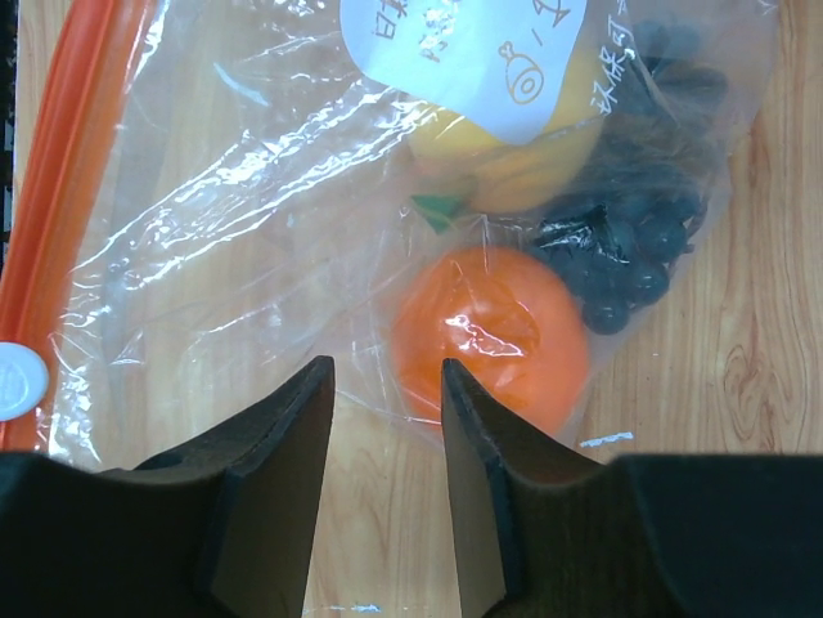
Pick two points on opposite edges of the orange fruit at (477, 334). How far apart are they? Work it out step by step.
Physical span ≈ 7.8 cm
Opposite edges: (393, 326), (586, 346)
Span in pixels = √((586 − 393)² + (346 − 326)²) = 194 px
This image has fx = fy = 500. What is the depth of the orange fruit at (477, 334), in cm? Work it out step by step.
Depth = focal length × physical span ÷ span in pixels = 500 × 7.8 ÷ 194 = 20.1 cm
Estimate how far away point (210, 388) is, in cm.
24.4
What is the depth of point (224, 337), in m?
0.24
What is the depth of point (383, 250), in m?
0.24
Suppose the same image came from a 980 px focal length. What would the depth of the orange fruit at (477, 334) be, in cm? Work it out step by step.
Depth = focal length × physical span ÷ span in pixels = 980 × 7.8 ÷ 194 = 39.4 cm
